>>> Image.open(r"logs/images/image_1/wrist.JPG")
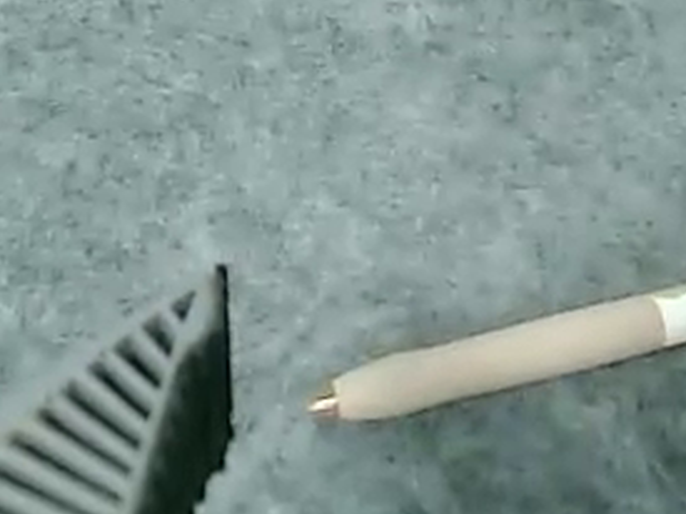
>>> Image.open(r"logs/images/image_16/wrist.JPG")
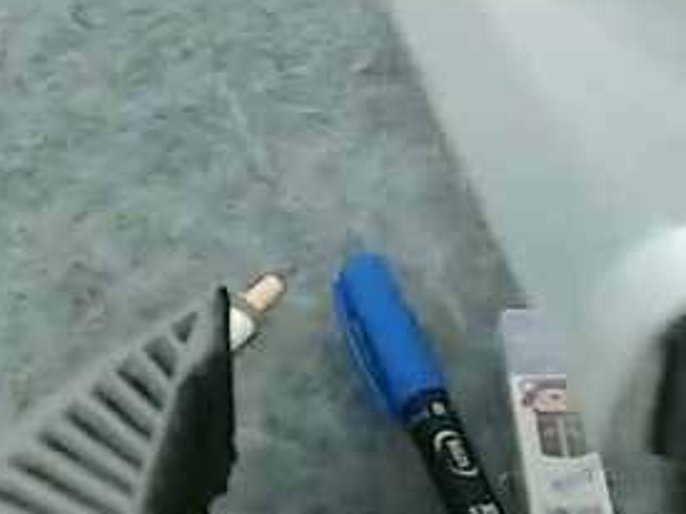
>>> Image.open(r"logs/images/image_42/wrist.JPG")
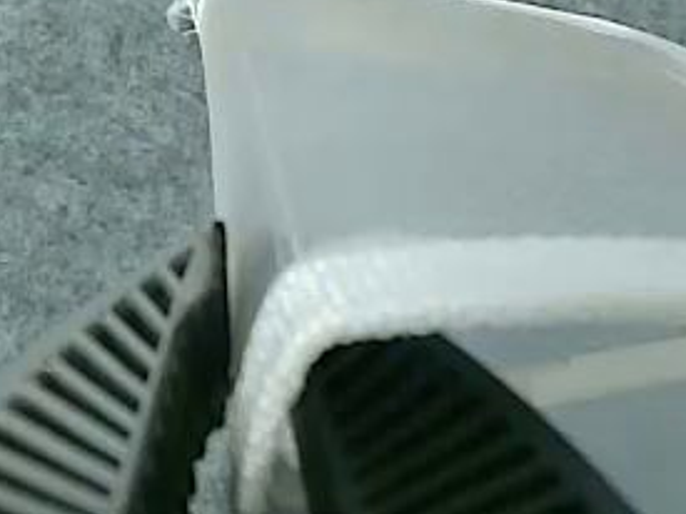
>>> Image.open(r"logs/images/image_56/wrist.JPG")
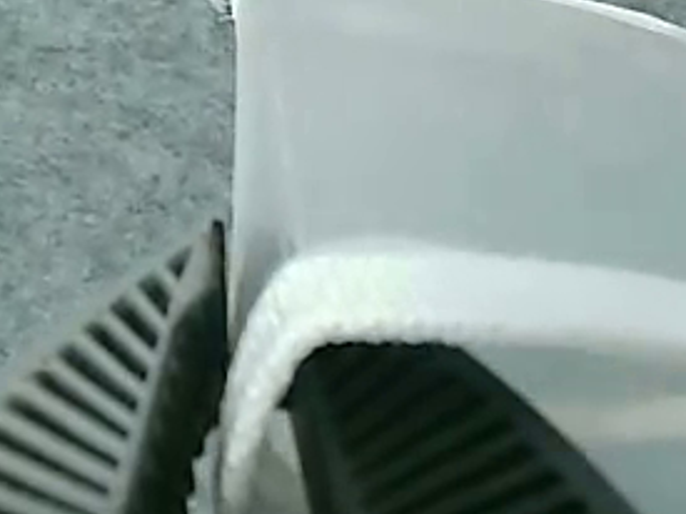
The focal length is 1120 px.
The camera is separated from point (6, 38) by 31.9 centimetres.
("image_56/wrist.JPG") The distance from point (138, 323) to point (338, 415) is 2.5 centimetres.
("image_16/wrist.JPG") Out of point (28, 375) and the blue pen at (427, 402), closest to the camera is the blue pen at (427, 402).
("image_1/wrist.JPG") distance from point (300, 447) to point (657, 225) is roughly 9.5 centimetres
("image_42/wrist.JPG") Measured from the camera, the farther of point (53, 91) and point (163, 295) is point (53, 91).
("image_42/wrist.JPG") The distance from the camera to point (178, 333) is 11.7 centimetres.
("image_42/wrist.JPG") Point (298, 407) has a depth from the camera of 11.4 centimetres.
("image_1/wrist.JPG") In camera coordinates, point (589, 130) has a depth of 27.0 centimetres.
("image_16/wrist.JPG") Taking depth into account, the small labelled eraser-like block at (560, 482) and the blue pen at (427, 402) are 3.1 centimetres apart.
